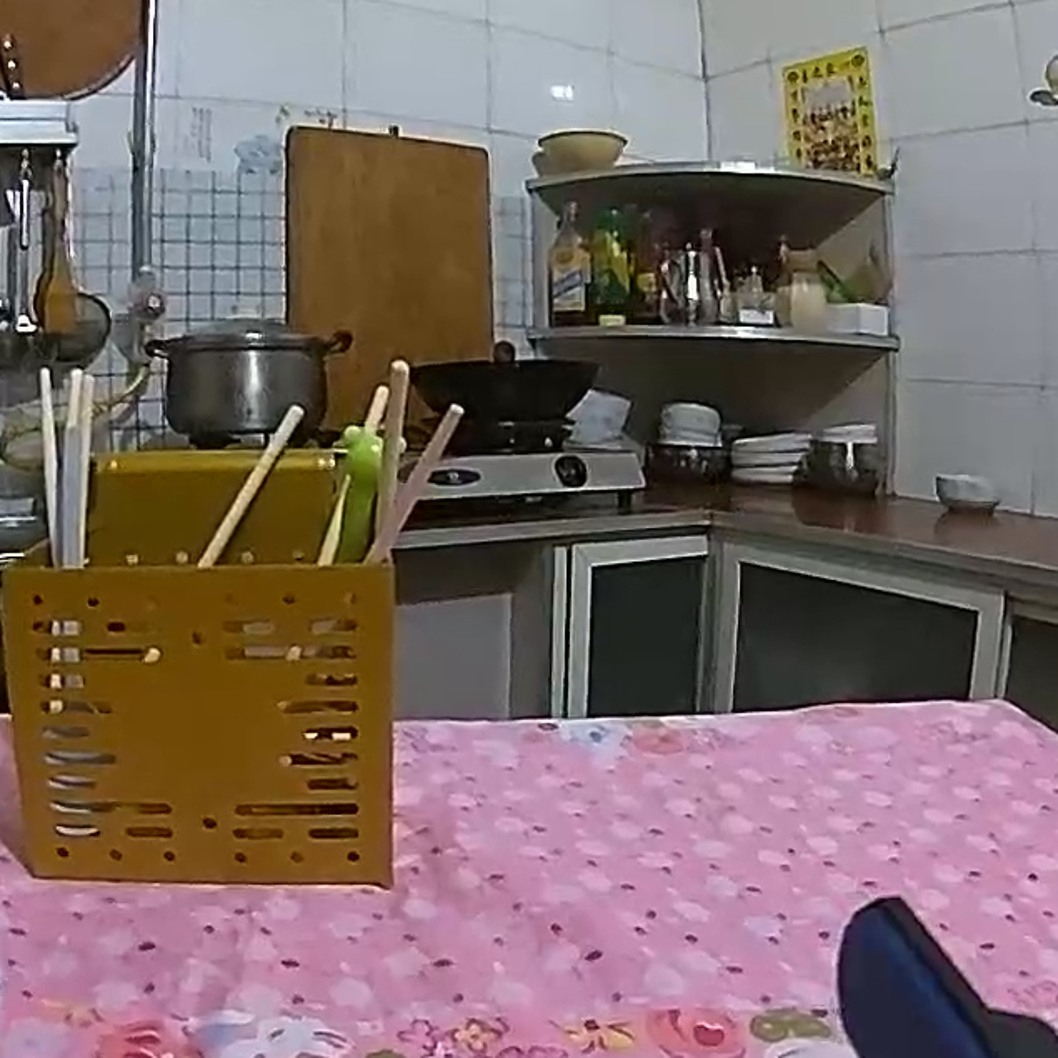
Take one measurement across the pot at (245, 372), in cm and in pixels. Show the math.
Actual size ≈ 23.4 cm
Opposite edges: (166, 386), (326, 376)
Size in pixels = √((326 - 166)² + (386 - 376)²) = 160 px
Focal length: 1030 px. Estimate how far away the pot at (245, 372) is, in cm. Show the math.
Distance from the camera = focal length × actual size / size in pixels = 1030 × 23.4 / 160 = 150.6 cm
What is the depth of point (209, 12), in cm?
163.4
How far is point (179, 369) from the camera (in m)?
1.444
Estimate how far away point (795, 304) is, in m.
1.819
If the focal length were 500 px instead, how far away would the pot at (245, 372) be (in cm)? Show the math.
Distance from the camera = focal length × actual size / size in pixels = 500 × 23.4 / 160 = 73.1 cm
